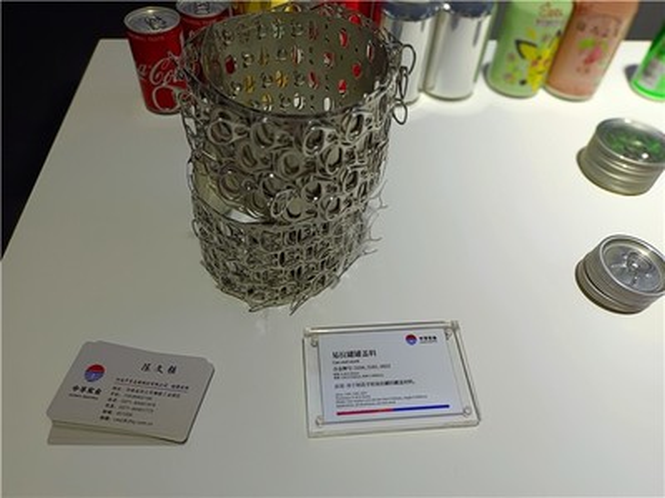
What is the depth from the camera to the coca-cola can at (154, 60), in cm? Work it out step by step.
Edges: (149, 6), (171, 114)
Real size across the line of sight ≈ 11.5 cm
Size in pixels = √((171 − 149)² + (114 − 6)²) = 110 px
Focal length ≈ 480 px
Depth = focal length × real size / size in pixels = 480 × 11.5 / 110 = 50.2 cm
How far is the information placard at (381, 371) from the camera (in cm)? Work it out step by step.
Edges: (304, 385), (469, 373)
Real size across the line of sight ≈ 11.5 cm
Size in pixels = √((469 − 304)² + (385 − 373)²) = 165 px
Depth = focal length × real size / size in pixels = 480 × 11.5 / 165 = 33.5 cm
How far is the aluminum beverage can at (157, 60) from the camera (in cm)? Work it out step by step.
Edges: (149, 6), (170, 114)
Real size across the line of sight ≈ 11.5 cm
Size in pixels = √((170 − 149)² + (114 − 6)²) = 110 px
Depth = focal length × real size / size in pixels = 480 × 11.5 / 110 = 50.2 cm
